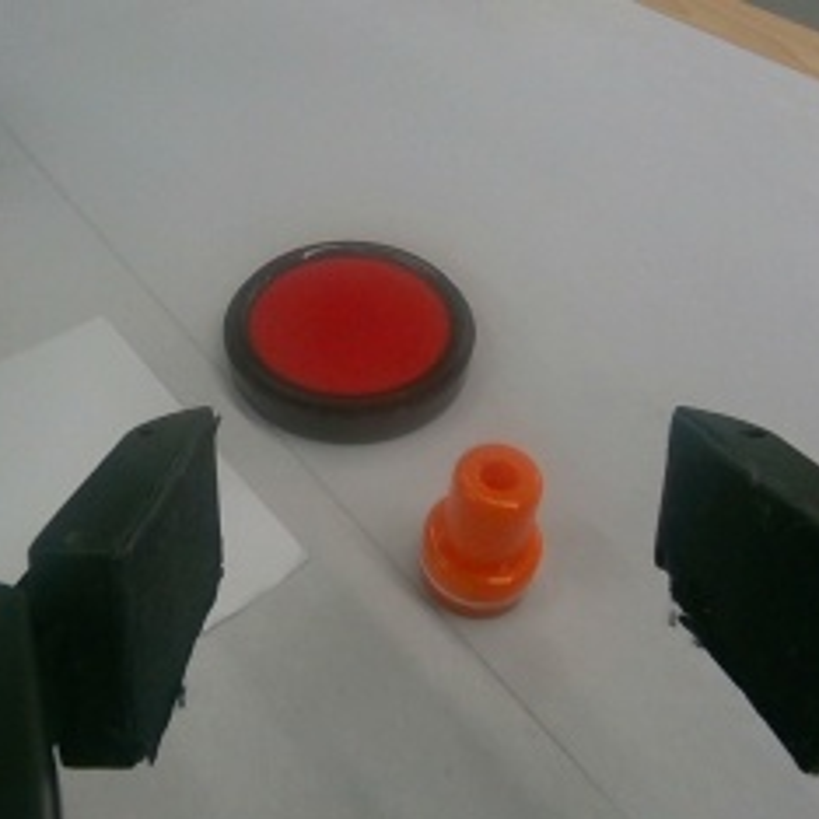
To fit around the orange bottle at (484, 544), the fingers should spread 2.5 centimeters.
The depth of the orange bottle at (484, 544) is 15.4 centimeters.
